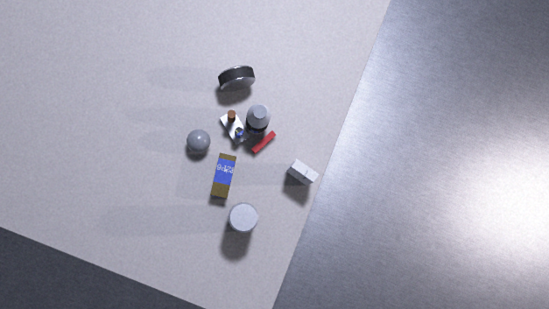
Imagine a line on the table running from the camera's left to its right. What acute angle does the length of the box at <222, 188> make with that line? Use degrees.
78°
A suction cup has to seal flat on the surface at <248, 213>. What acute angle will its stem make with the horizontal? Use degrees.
90°
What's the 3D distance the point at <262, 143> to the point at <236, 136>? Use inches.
2.6 in
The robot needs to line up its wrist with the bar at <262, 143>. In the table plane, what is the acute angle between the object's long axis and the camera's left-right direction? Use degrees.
43°
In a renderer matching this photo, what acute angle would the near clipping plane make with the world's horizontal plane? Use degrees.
10°
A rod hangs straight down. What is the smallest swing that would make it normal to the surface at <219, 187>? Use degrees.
0°
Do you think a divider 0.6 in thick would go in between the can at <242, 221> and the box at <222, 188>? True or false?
True
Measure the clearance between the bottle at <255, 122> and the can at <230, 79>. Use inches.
2.4 in
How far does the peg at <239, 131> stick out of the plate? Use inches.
1.6 in
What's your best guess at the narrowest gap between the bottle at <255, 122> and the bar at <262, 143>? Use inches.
0.5 in
